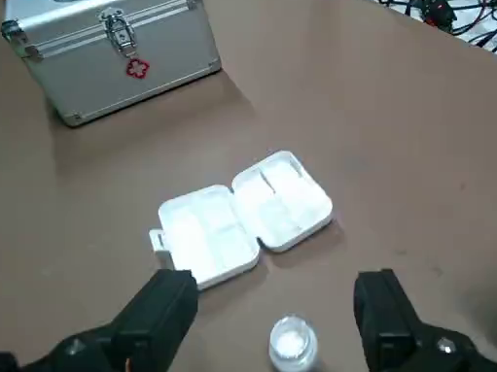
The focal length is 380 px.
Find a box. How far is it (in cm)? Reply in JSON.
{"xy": [244, 229], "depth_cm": 36.2}
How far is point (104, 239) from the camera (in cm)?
39.4
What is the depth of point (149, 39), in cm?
52.8
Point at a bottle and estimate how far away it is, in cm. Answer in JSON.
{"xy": [293, 346], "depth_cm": 24.3}
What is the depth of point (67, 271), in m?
0.37
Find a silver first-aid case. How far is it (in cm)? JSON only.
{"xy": [107, 34], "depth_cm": 49.6}
